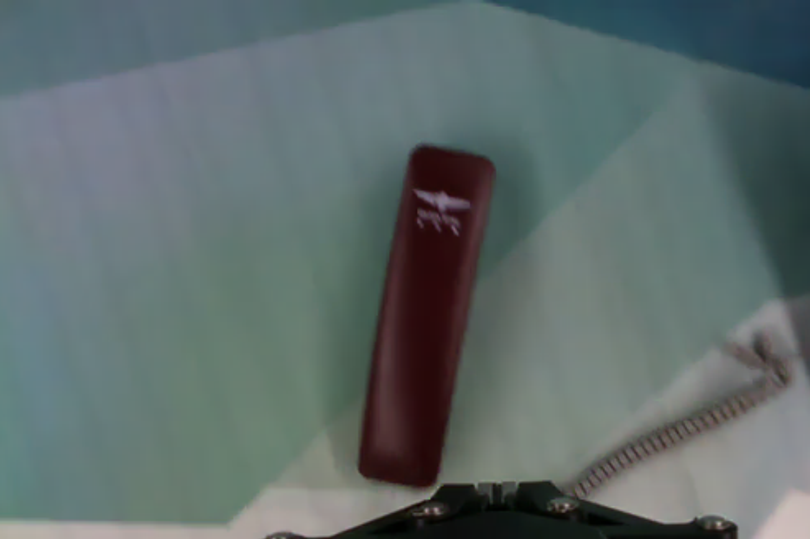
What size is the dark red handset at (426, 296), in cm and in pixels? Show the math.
Real size: about 18.7 cm
Edges: (392, 482), (454, 151)
Size in pixels = sqrt((454 - 392)^2 + (482 - 151)^2) = 337 px
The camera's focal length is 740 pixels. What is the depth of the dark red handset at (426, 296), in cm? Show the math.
Depth = focal length * real size / size in pixels = 740 * 18.7 / 337 = 41.1 cm
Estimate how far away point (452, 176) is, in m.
0.398
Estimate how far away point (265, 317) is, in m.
0.450
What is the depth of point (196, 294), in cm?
45.0
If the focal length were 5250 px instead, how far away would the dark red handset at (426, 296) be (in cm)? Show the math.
Depth = focal length * real size / size in pixels = 5250 * 18.7 / 337 = 291.3 cm
